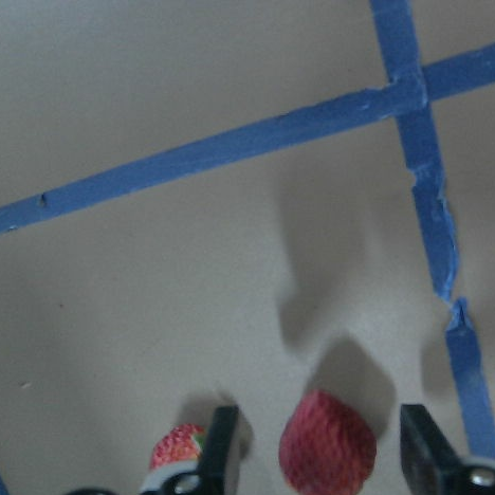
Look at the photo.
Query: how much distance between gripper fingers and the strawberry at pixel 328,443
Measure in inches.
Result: Roughly 0.5 inches
